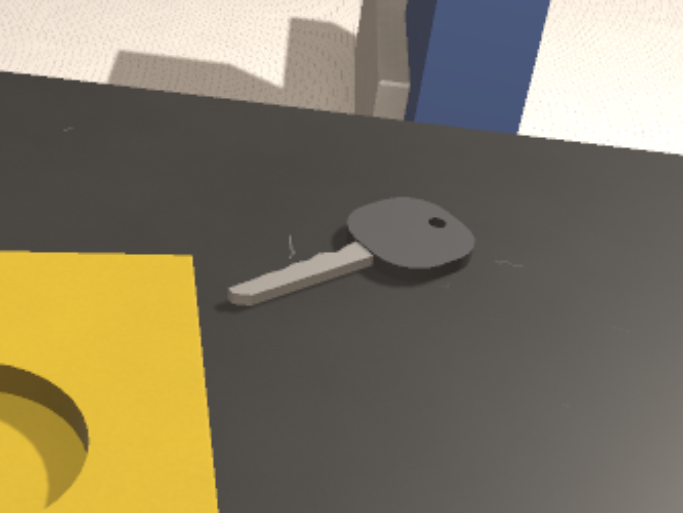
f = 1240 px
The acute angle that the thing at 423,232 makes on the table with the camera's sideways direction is 37°.
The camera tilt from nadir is 56°.
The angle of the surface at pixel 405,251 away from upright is 90°.
